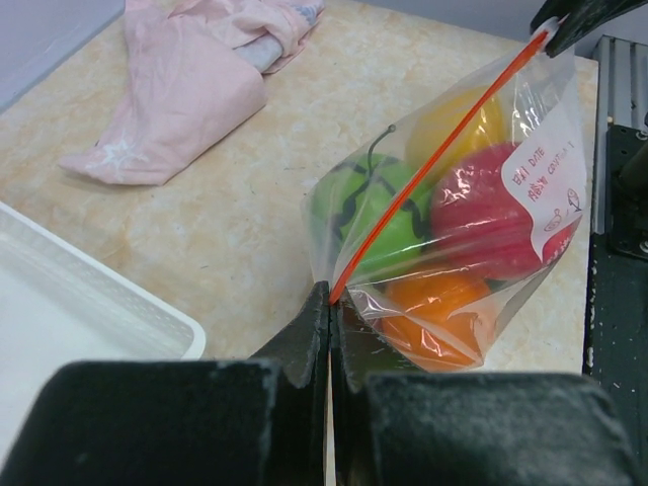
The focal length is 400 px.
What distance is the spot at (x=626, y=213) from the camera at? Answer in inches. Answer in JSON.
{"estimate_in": 16.9}
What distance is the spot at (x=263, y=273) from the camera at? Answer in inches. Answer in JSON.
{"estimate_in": 15.2}
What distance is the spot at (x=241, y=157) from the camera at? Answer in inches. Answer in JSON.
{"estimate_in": 18.2}
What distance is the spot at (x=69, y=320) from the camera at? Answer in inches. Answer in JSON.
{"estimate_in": 13.9}
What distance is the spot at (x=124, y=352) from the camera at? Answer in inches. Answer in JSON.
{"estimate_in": 13.4}
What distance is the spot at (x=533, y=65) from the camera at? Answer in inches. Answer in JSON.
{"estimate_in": 8.4}
